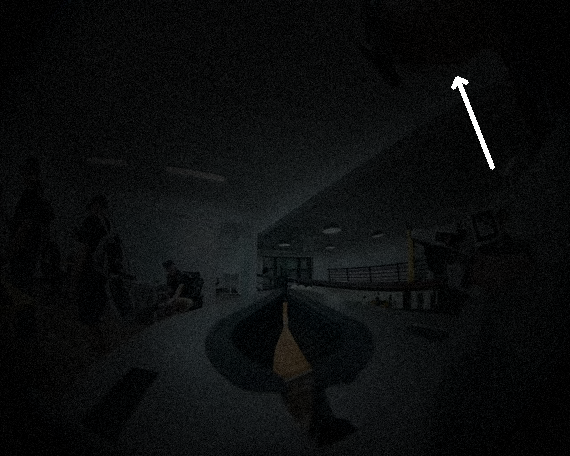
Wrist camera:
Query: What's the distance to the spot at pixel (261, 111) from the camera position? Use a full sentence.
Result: The range from the camera to the spot at pixel (261, 111) is 7.0 feet.
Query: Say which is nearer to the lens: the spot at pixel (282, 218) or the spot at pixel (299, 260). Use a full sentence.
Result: Of the spot at pixel (282, 218) and the spot at pixel (299, 260), the lower depth value goes to the spot at pixel (282, 218).
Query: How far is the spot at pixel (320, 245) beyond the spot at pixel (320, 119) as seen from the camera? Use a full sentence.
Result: With the spot at pixel (320, 119) set to zero depth, the spot at pixel (320, 245) sits at 18.3 feet.
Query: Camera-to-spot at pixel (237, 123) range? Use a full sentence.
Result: The depth of the spot at pixel (237, 123) is 7.6 feet.
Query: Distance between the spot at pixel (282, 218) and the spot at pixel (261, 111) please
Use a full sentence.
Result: The segment joining the spot at pixel (282, 218) and the spot at pixel (261, 111) has a length of 7.3 feet.
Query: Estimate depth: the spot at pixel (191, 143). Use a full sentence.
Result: The spot at pixel (191, 143) lies at roughly 8.4 feet from the camera.
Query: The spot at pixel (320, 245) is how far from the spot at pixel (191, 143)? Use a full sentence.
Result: From the spot at pixel (191, 143) to the spot at pixel (320, 245) it is 24.2 feet.
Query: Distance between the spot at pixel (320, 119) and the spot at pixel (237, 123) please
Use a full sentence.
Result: From the spot at pixel (320, 119) to the spot at pixel (237, 123) it is 5.5 feet.
